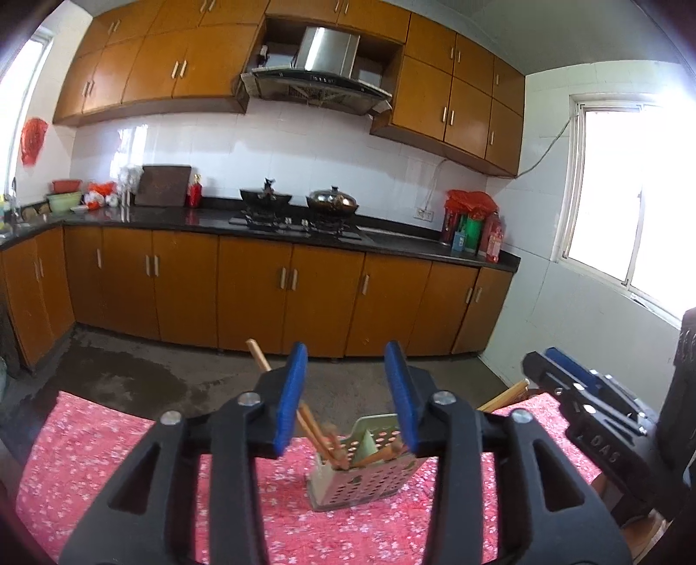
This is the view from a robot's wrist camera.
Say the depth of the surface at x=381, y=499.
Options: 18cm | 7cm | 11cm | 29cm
29cm
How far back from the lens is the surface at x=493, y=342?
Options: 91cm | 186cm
186cm
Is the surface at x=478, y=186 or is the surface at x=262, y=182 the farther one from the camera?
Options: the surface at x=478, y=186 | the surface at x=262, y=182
the surface at x=478, y=186
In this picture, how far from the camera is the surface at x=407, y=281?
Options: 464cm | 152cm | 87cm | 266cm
152cm
